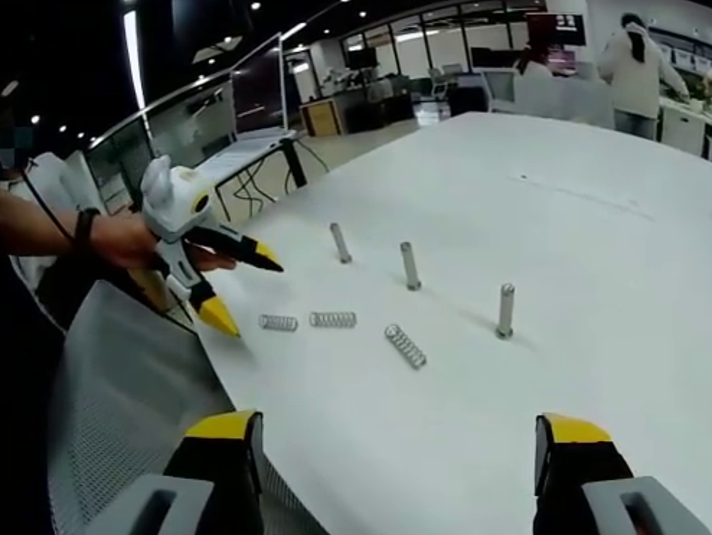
Checking the spot at pixel (250, 251) against the spot at pixel (561, 358), the farther from the camera turns out to be the spot at pixel (250, 251).
The spot at pixel (561, 358) lies at a distance from the spot at pixel (209, 69) of about 274 in.
From the viewpoint of this photo, the spot at pixel (636, 173) is 16 in away.
